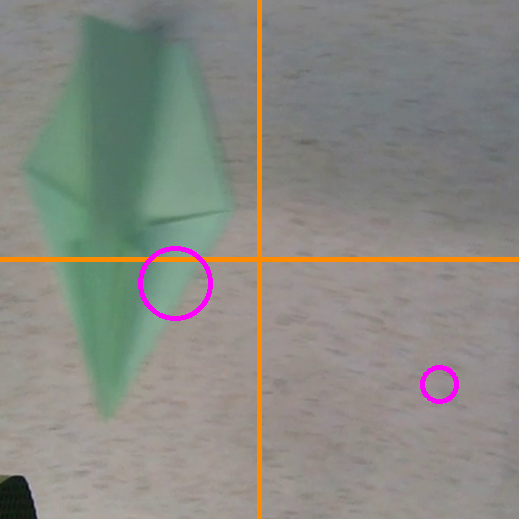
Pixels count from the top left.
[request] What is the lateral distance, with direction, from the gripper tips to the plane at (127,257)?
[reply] 8.5 centimeters to the left.
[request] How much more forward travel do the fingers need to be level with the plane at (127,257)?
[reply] Around 19.8 centimeters.
